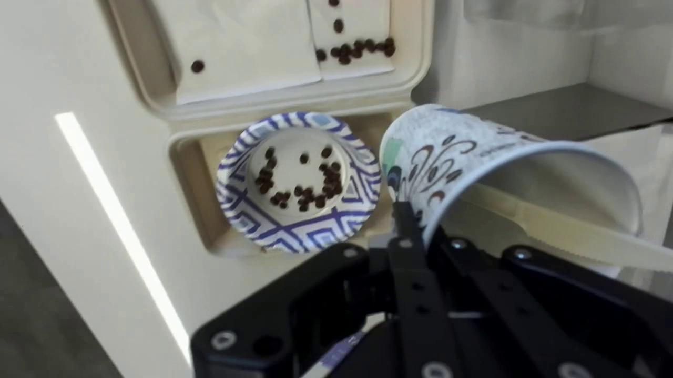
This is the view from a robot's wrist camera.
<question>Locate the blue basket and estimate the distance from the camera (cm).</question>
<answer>I don't see any blue basket in this image.</answer>
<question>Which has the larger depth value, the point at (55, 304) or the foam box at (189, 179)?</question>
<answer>the point at (55, 304)</answer>
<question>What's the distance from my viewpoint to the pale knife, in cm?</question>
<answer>roughly 16.4 centimetres</answer>
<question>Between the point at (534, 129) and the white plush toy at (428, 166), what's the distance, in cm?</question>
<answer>This photo doesn't show any white plush toy.</answer>
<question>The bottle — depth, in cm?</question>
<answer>This photo doesn't show any bottle.</answer>
